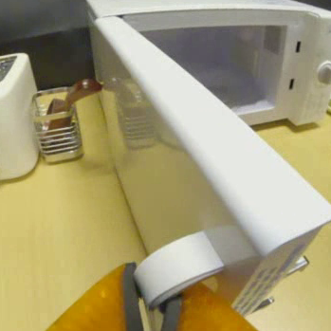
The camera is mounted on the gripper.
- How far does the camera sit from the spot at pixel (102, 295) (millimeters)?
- 115 millimeters
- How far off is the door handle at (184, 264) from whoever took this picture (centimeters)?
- 12.4 centimeters
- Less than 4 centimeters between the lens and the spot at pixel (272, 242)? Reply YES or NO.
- NO
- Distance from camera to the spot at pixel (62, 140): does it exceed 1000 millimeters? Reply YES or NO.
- NO
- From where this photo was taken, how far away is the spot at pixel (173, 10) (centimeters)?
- 36.8 centimeters
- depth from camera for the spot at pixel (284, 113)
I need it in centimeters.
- 59.7 centimeters
